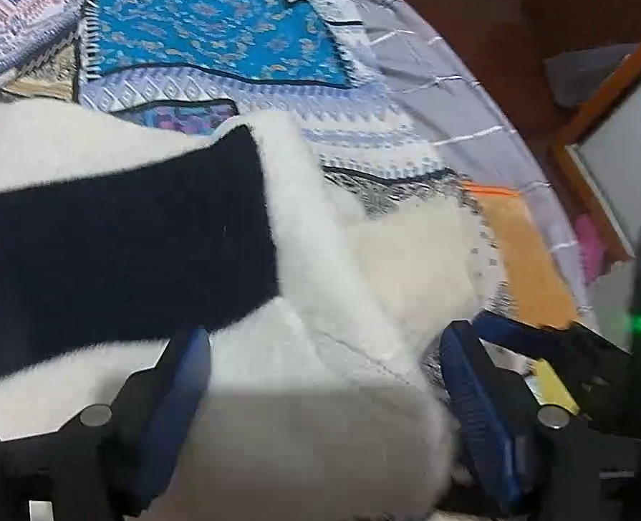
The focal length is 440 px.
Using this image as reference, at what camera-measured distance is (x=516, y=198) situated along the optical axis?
0.461m

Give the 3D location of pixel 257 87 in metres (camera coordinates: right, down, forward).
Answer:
(-0.057, -0.153, 0.367)

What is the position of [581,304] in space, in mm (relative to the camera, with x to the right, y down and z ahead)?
(300, 58, 444)

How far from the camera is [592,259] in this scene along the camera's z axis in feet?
3.625

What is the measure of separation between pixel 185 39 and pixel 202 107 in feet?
0.352

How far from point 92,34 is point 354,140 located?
0.872 ft

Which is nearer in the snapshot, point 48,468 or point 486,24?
point 48,468

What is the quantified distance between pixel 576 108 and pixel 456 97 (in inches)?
49.60

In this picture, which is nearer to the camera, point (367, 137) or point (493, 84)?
point (367, 137)

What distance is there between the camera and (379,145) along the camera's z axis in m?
0.401

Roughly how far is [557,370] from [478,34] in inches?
68.04

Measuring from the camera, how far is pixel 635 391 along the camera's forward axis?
121 mm

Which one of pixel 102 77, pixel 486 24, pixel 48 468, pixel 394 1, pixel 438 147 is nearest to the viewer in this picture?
pixel 48 468

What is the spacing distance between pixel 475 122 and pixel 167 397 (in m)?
0.487

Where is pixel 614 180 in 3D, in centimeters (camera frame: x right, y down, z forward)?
(88.6, -22.1, 109.3)

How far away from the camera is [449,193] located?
395 mm

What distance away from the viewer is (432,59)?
0.494 meters

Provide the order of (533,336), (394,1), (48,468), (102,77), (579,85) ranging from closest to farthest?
(48,468) < (533,336) < (102,77) < (394,1) < (579,85)

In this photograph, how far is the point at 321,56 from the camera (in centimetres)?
42.0

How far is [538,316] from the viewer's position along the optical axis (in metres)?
0.382

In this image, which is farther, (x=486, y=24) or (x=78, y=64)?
(x=486, y=24)

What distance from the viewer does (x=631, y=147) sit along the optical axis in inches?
39.56

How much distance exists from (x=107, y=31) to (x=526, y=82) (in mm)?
1606
